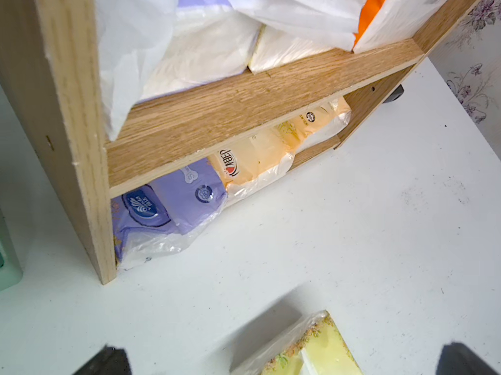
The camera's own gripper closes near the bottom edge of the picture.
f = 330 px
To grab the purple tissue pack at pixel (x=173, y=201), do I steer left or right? left
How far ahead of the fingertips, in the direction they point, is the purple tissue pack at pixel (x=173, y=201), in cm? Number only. 16.4
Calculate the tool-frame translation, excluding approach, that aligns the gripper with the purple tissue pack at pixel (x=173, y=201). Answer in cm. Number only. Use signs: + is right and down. (-9.1, 4.9)
